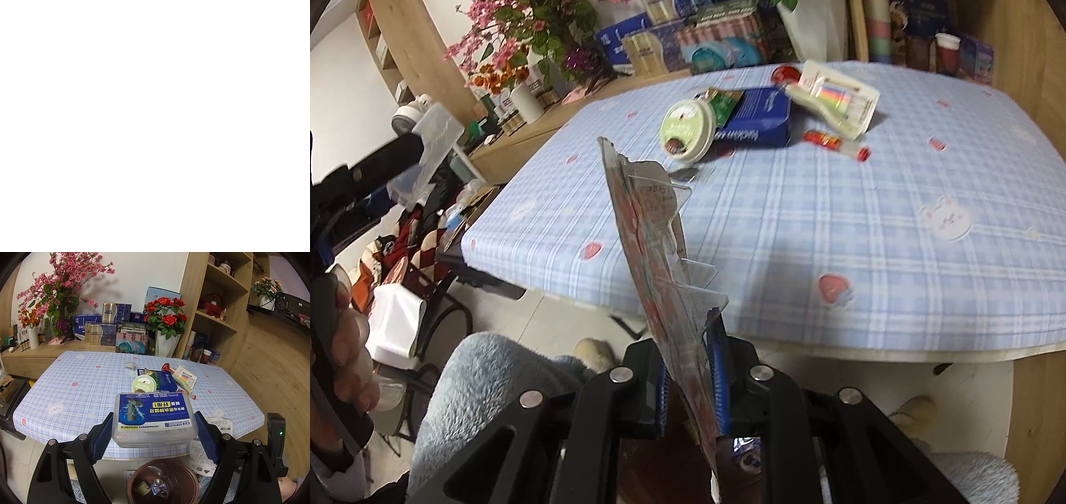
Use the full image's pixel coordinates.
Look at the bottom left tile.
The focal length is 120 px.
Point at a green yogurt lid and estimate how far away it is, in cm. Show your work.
Location: (144, 384)
Endpoints: (132, 383), (156, 383)
Size in pixels = 156 - 132 = 24 px
Real size: about 8.4 cm
Distance from the camera = focal length * real size / size in pixels = 120 * 8.4 / 24 = 42.0 cm
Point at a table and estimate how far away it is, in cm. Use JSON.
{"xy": [77, 388], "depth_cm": 38.8}
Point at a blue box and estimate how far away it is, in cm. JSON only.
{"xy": [165, 381], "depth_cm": 47.2}
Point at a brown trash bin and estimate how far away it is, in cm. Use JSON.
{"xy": [163, 483], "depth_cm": 46.0}
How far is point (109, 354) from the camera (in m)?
0.660
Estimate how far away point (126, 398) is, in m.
0.112
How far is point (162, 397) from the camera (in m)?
0.116
